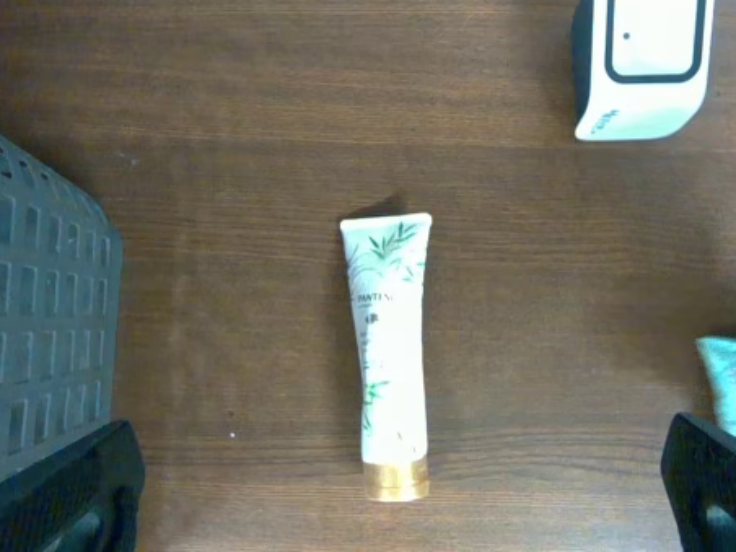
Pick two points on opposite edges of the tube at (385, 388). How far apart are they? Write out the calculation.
Physical size ≈ 21.0 cm
Edge pixels: (385, 217), (385, 500)
Size in pixels = 500 - 217 = 283 px
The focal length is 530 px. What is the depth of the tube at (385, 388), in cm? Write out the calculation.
Depth = focal length × physical size / size in pixels = 530 × 21.0 / 283 = 39.3 cm
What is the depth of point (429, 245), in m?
0.442
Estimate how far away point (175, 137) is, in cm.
44.9
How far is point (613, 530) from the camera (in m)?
0.417
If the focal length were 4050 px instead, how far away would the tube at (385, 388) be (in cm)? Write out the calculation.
Depth = focal length × physical size / size in pixels = 4050 × 21.0 / 283 = 300.5 cm
